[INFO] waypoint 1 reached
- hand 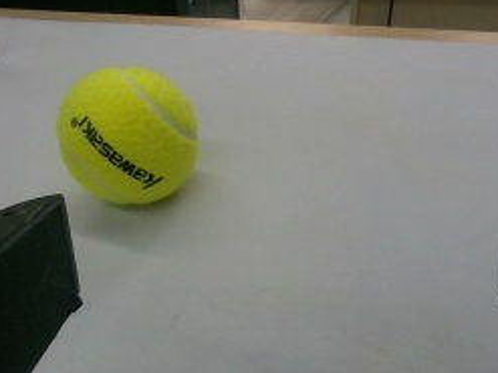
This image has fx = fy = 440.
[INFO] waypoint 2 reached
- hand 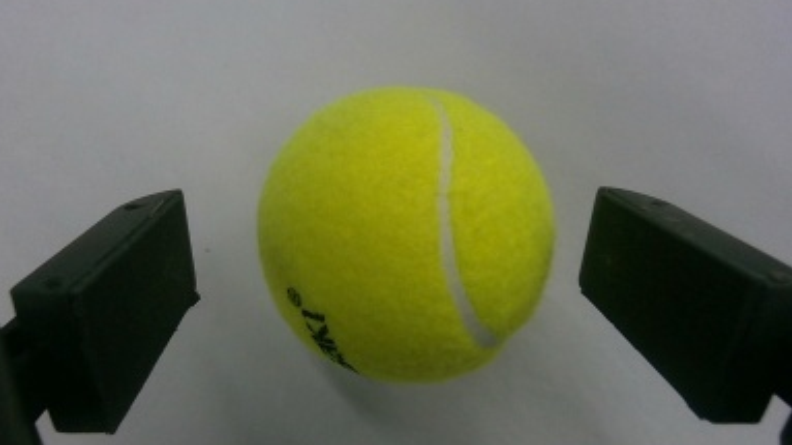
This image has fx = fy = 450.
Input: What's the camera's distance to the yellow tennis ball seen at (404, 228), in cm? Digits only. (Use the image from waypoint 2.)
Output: 7.7
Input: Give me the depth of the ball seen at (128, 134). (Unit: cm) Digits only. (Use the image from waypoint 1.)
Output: 18.5
